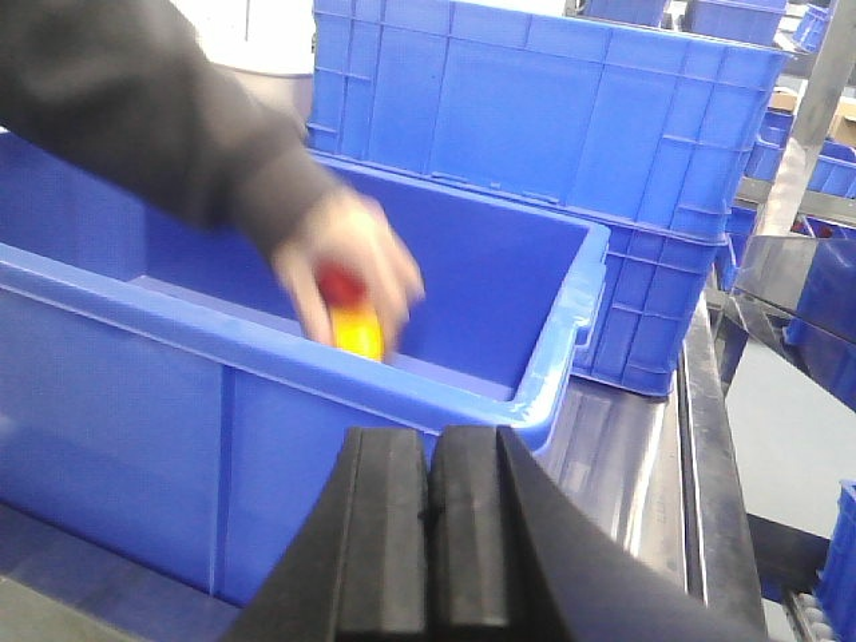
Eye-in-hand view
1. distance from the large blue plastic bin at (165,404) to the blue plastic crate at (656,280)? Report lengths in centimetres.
45.4 cm.
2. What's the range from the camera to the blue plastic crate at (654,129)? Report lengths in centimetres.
57.3 cm.
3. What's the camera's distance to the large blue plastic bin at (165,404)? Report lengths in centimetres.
31.9 cm.
